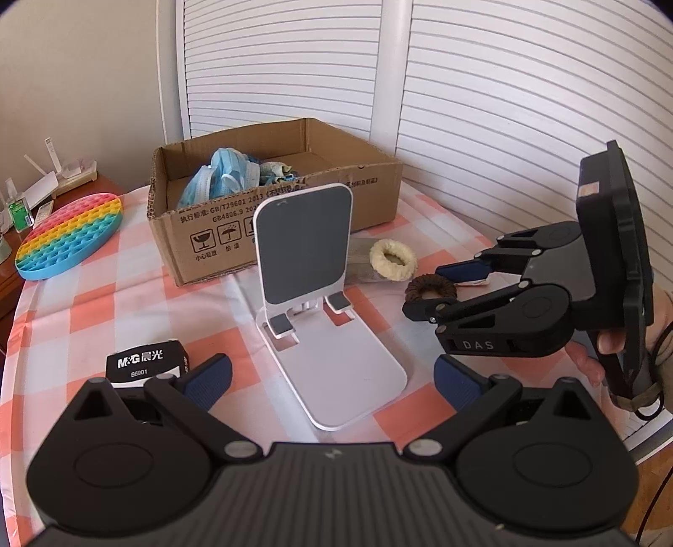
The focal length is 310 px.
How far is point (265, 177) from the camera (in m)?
0.37
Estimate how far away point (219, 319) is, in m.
0.24
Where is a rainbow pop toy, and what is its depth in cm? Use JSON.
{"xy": [73, 232], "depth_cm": 31.8}
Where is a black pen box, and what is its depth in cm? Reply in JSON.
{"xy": [129, 367], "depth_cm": 18.0}
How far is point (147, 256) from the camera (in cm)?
30.3
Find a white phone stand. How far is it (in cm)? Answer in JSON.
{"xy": [340, 371], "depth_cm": 21.1}
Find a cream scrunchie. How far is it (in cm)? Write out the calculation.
Position in the image: (396, 272)
Edge pixels: (370, 248), (415, 271)
Span in the image = √((415 − 370)² + (271 − 248)²) = 51 px
Real span ≈ 4.3 cm
Distance from the camera = focal length × real span ÷ span in the image = 310 × 4.3 ÷ 51 = 26.1 cm
